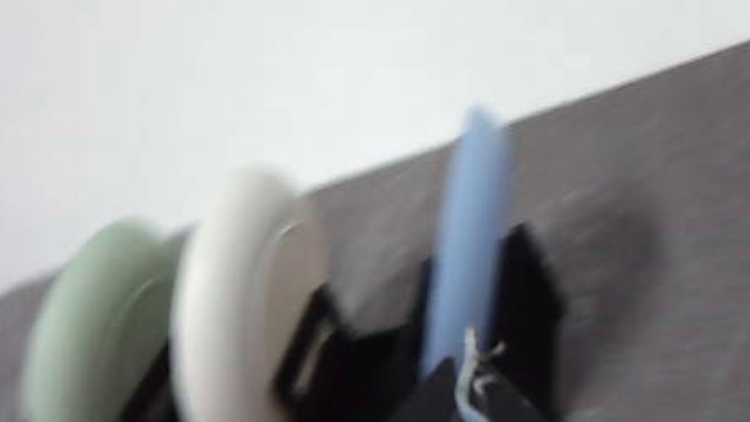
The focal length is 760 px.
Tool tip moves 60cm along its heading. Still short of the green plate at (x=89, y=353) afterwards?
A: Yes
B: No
B: No

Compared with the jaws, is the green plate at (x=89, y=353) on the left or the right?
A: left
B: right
A: left

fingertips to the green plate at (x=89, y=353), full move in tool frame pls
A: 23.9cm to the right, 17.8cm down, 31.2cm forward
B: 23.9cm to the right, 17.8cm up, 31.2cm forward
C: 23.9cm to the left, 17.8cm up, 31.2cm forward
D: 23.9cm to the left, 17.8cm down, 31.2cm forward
D: 23.9cm to the left, 17.8cm down, 31.2cm forward

